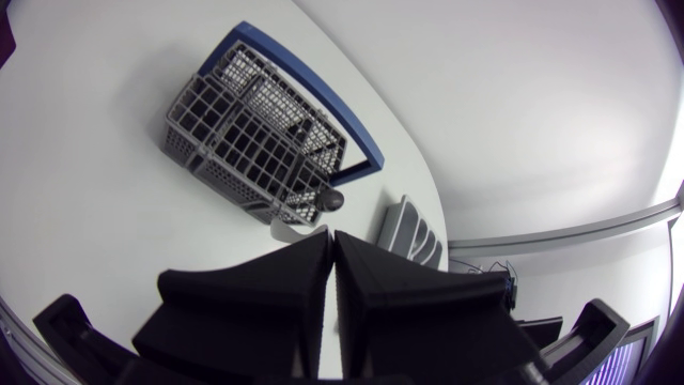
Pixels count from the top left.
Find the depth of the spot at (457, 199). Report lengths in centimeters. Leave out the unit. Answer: 97.9
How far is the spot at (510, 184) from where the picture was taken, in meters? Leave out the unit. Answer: 0.777
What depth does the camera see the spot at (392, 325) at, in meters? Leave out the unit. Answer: 0.039
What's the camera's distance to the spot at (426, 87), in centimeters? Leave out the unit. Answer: 62.5
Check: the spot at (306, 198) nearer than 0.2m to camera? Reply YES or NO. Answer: NO
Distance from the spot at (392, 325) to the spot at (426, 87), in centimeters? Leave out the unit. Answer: 70.0
